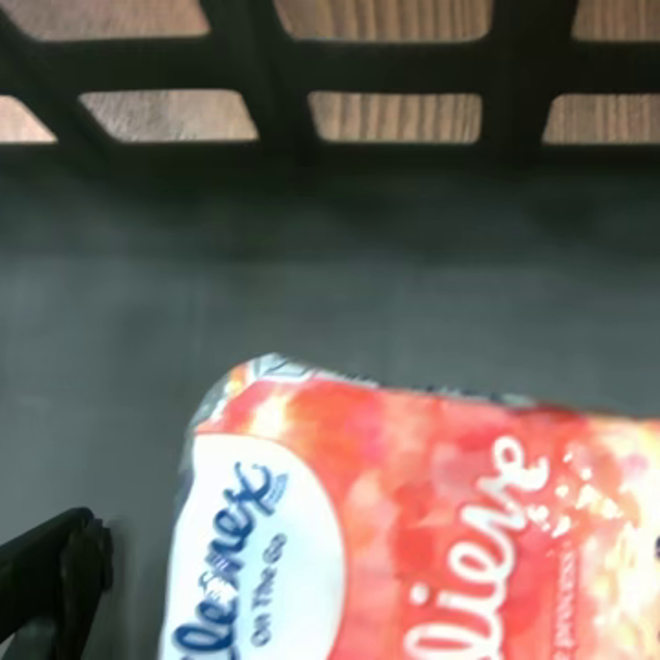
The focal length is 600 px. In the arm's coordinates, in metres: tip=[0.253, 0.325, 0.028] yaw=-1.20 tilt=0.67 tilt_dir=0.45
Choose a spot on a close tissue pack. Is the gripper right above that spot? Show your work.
Close tissue pack: pixel (440, 534)
Spot straight below the gripper: (398, 541)
Gap right in the picture ≈ 0.007 m
Gap up in the picture ≈ 0.004 m
Picture right, in the arm's axes = (cos(yaw), sin(yaw)) = (cos(-1.20), sin(-1.20)) = (0.362, -0.932)
Picture up, in the arm's axes = (-sin(yaw), cos(yaw)) = (0.932, 0.362)
Move = gap right × picture right + gap up × picture up = 0.007 × (0.362, -0.932) + 0.004 × (0.932, 0.362) = (0.006, -0.005) m
New position = tip + move = (0.253, 0.325) + (0.006, -0.005) = (0.259, 0.320) m
Distance to move = √(0.006² + (-0.005)²) = 0.008 m
Lined up (within 0.02 m)? 0.008 < 0.02, so yes
